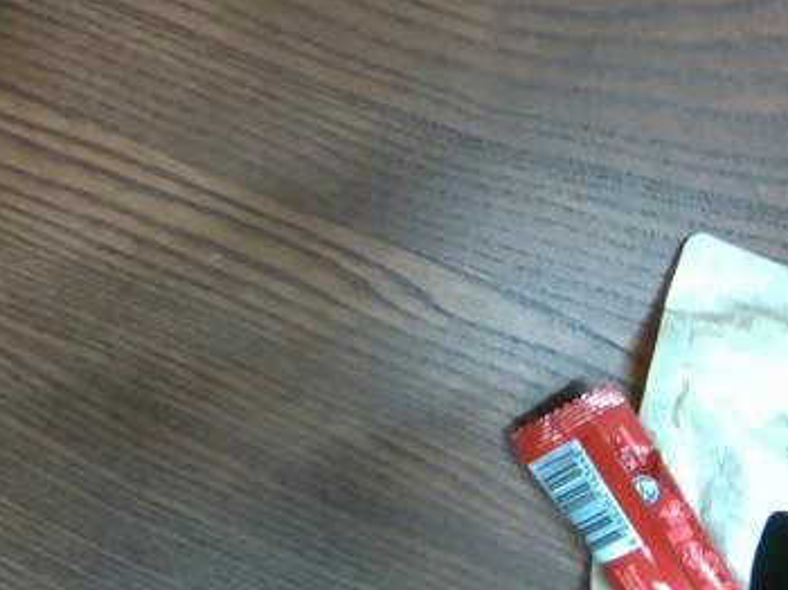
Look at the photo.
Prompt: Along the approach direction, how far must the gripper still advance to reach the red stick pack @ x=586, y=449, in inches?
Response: The red stick pack @ x=586, y=449: 3.8 inches.

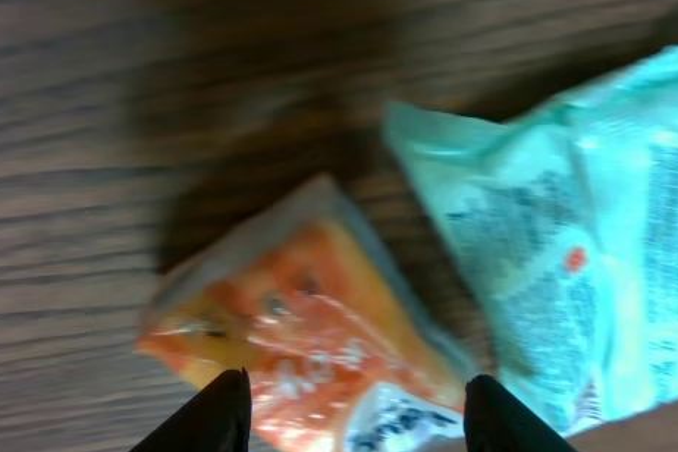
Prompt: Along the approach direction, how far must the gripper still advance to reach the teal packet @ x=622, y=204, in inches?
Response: The teal packet @ x=622, y=204: 0.7 inches.

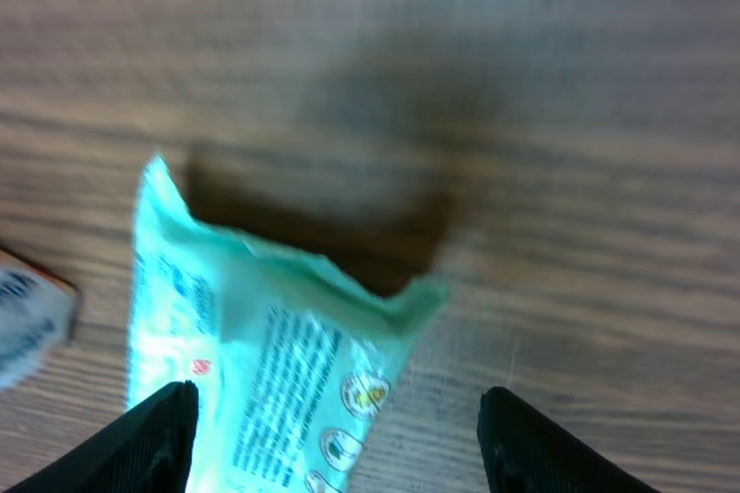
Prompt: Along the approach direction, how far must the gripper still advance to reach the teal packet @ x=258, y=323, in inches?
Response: The teal packet @ x=258, y=323: 0.5 inches.

